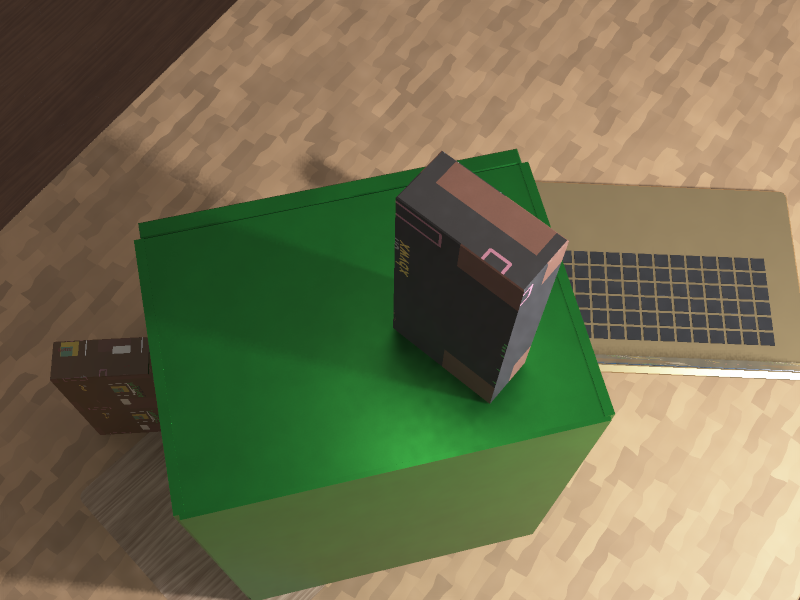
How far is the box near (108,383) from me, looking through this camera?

36.5 in

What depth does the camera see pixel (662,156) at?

48.4 in

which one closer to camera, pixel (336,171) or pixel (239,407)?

pixel (239,407)

